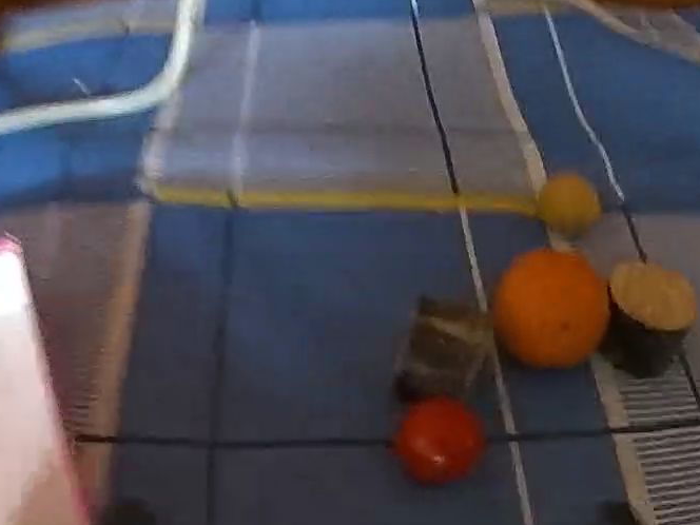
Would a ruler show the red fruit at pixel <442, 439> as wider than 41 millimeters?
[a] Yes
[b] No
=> [b]
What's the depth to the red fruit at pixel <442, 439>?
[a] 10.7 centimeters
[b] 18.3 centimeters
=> [b]
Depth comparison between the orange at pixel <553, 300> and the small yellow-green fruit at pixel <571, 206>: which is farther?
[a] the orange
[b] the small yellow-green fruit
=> [b]
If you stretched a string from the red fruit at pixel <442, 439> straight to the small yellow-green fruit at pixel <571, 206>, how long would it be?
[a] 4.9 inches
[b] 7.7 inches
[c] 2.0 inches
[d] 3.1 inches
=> [a]
